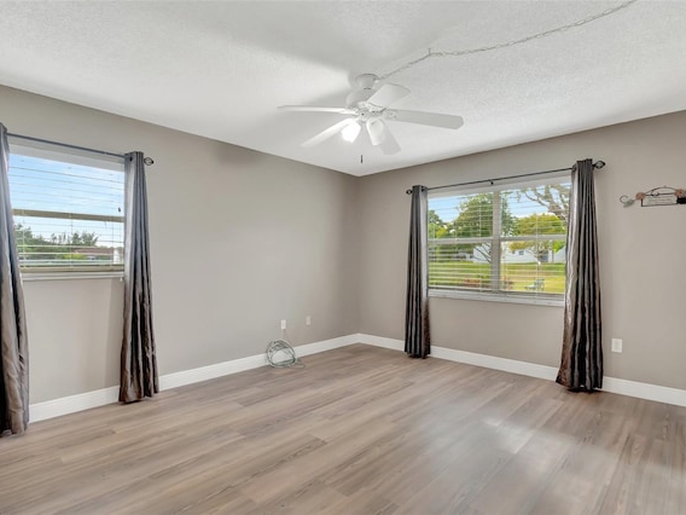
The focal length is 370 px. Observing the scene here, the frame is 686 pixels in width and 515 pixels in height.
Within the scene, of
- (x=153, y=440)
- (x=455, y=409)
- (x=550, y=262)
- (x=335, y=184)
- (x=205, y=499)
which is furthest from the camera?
(x=335, y=184)

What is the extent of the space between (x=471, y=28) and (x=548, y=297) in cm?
295

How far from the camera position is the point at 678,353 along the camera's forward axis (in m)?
3.12

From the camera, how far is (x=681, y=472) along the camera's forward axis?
215 cm

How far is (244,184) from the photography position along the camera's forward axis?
4283mm

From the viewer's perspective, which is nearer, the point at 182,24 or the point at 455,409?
the point at 182,24

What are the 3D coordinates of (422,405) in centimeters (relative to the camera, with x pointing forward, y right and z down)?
(320, 70, 130)

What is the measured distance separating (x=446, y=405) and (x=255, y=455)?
5.49 ft

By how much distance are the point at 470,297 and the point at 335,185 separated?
246cm

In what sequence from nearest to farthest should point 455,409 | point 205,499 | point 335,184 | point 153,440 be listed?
point 205,499, point 153,440, point 455,409, point 335,184

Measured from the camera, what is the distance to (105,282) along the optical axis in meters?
3.29

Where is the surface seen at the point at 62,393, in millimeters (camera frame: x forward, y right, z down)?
(3053, -2286, 1109)

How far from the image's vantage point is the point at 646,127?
3.28m

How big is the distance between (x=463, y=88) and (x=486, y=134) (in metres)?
1.16

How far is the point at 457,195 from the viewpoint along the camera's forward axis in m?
4.68

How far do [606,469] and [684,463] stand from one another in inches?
20.6

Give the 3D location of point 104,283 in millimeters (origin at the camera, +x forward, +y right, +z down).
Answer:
(3278, -2091, 229)

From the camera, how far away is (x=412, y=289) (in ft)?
15.8

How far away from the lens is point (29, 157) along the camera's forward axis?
116 inches

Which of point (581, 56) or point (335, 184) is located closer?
point (581, 56)

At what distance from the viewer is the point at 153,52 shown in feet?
7.59

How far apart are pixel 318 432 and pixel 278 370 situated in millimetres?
1629

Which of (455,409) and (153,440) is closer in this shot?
(153,440)
